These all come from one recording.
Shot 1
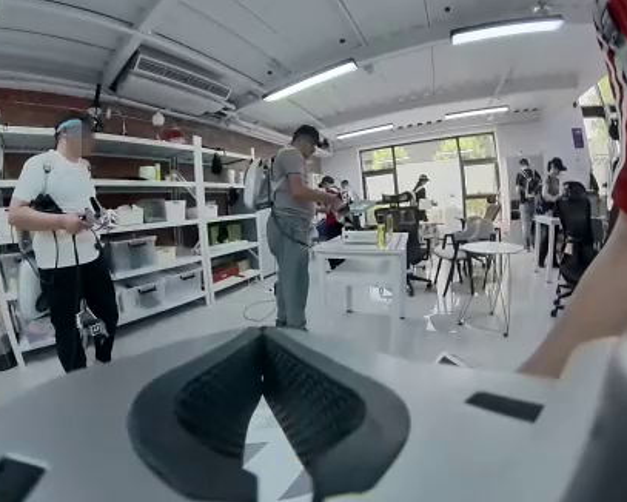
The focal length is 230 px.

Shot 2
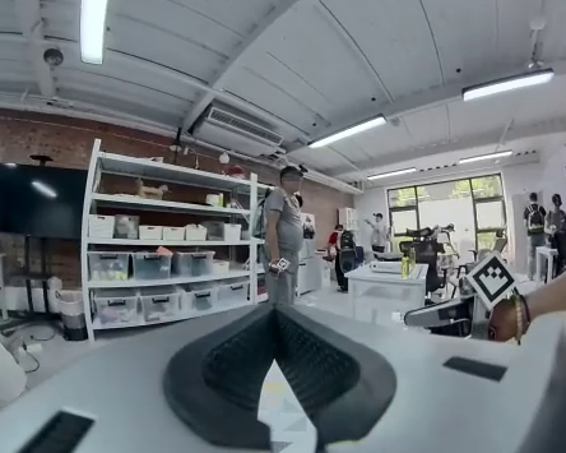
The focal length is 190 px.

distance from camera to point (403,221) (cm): 518
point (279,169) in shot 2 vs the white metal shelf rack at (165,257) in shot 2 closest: white metal shelf rack at (165,257) in shot 2
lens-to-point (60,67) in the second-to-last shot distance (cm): 101
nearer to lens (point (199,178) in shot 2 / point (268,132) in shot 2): point (199,178) in shot 2
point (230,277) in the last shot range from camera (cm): 246
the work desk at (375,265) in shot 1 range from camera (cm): 185
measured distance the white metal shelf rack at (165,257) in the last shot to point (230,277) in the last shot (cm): 92
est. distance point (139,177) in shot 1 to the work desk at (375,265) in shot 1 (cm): 233
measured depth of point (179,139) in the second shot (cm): 197
